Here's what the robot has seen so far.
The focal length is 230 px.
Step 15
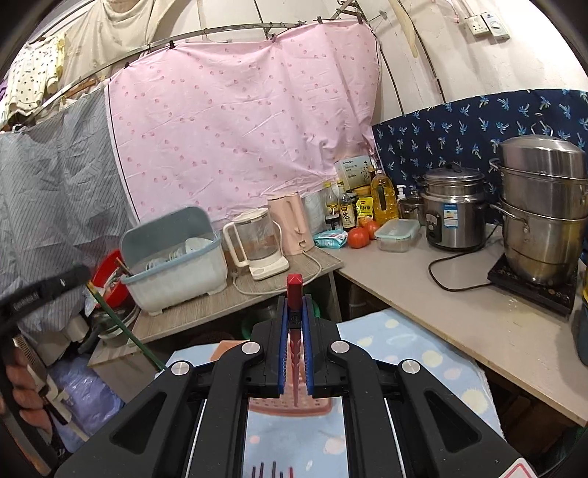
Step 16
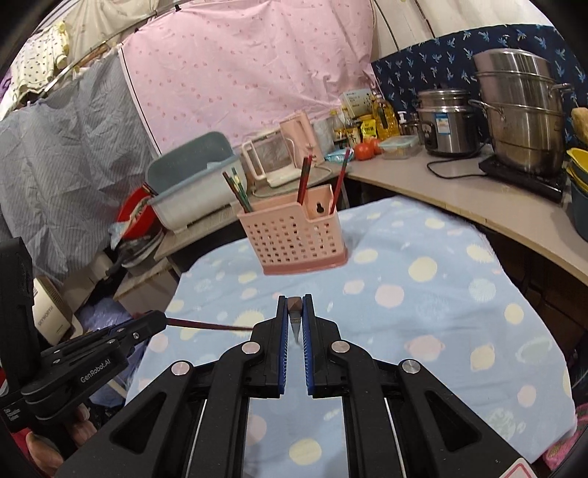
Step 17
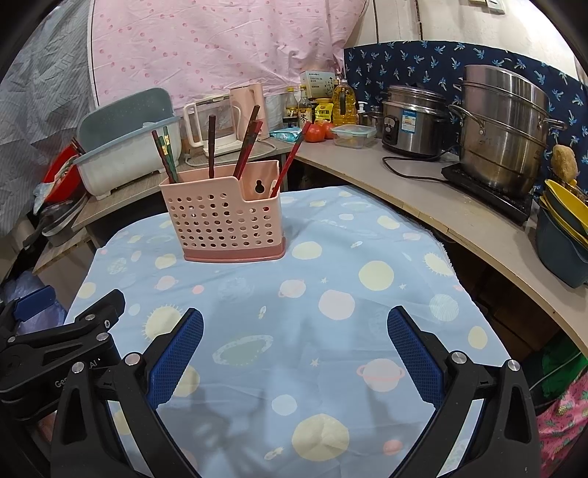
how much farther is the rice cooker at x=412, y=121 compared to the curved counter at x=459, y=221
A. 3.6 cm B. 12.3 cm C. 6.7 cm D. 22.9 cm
D
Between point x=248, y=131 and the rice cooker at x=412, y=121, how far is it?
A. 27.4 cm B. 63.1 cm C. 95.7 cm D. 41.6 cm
B
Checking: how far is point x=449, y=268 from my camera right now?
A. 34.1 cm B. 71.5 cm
A
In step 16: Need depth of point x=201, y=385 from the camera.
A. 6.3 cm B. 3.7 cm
A
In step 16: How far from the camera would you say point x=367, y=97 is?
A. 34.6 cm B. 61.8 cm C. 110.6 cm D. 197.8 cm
C
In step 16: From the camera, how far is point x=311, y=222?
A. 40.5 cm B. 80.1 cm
A
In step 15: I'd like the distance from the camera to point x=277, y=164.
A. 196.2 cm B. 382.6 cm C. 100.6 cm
C
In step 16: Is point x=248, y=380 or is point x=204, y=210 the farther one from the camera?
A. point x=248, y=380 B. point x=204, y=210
B
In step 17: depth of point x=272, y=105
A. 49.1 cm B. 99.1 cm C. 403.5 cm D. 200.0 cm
B
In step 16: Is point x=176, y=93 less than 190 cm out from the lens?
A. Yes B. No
A
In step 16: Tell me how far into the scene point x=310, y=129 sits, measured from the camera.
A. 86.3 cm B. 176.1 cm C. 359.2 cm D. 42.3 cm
A
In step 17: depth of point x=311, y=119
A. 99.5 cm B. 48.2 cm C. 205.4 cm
A
